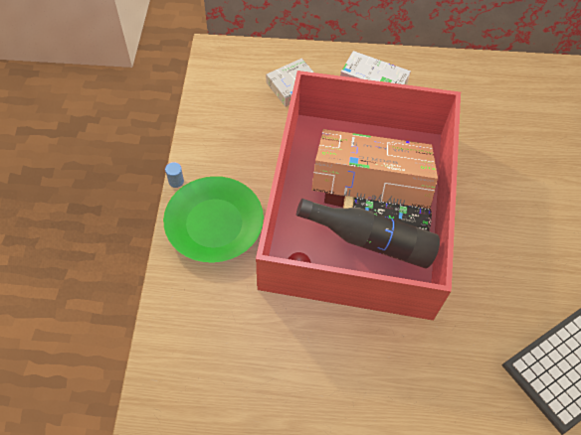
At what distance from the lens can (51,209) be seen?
6.099 ft

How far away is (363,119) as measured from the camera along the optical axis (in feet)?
4.162

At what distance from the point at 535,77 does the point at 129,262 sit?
113.1 centimetres

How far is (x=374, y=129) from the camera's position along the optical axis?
1.273 meters

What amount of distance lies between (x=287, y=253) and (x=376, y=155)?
0.765 feet

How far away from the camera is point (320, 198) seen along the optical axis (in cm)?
118.8

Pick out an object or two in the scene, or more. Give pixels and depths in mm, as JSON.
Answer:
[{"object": "plate", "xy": [213, 218], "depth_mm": 1158}, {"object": "cylinder", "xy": [174, 175], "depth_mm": 1159}, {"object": "bottle", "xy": [375, 232], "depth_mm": 1012}, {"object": "box", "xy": [375, 169], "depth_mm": 1070}]

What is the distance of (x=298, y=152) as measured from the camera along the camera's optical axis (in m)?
1.240

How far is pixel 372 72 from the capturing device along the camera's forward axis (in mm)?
1262

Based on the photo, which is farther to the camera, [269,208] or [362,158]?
[362,158]

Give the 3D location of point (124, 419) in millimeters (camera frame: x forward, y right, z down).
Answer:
(975, -257, 315)

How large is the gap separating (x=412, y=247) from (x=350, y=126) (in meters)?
0.348

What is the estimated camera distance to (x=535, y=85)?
1.345m

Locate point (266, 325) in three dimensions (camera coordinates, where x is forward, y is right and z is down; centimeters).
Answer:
(106.2, -4.1, 18.0)

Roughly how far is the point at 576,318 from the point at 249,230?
56.4 centimetres

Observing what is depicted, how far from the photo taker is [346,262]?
1.122 meters

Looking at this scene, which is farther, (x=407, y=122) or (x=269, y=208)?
(x=407, y=122)
